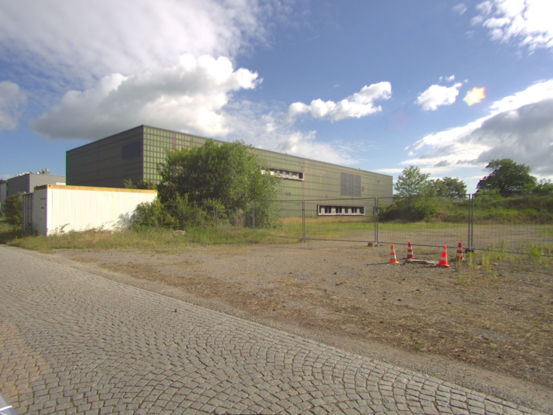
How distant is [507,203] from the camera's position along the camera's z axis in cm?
5790

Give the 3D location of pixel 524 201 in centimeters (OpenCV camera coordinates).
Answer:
(3884, -91, 5749)

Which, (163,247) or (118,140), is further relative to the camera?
(118,140)

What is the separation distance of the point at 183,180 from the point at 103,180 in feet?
71.7

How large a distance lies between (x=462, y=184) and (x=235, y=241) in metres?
69.7

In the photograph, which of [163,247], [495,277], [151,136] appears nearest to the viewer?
[495,277]

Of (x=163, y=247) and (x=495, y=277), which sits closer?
(x=495, y=277)

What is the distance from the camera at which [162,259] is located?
10411 mm

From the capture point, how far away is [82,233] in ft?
51.7

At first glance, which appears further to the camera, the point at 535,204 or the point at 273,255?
the point at 535,204

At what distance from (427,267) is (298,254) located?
4150mm

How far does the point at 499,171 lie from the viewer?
77.8 metres

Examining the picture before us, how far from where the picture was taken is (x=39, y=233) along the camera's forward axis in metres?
16.3

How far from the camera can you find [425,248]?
13460 millimetres

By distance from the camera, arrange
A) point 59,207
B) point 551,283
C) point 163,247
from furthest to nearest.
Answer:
1. point 59,207
2. point 163,247
3. point 551,283

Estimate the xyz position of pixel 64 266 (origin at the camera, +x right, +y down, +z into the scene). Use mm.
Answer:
(-5634, 1533, 8758)

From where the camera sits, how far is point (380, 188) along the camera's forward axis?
81.1 m

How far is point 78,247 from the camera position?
1350cm

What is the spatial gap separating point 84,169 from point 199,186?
2951 cm

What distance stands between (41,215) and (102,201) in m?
2.93

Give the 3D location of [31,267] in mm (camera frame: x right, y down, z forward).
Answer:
(-6410, 1530, 8569)

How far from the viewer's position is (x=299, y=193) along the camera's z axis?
56.6 meters

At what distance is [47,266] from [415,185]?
4831 centimetres
